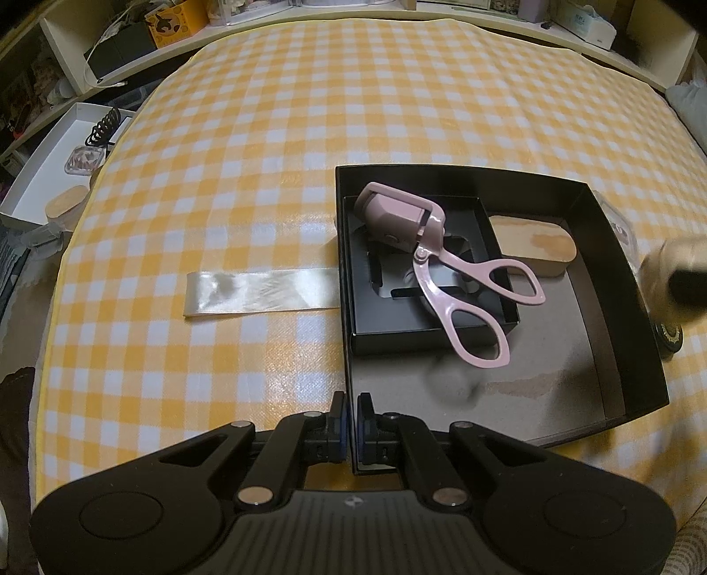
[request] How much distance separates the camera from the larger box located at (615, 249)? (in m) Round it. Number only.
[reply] 0.19
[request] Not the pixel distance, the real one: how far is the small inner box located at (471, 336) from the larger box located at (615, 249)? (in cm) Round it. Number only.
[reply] 14
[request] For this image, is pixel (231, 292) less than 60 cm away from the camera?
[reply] yes
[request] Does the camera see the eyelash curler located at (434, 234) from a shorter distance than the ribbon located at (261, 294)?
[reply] yes
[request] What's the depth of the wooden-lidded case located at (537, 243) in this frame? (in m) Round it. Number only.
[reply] 0.23
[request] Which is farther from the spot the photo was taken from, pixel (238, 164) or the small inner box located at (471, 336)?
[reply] pixel (238, 164)
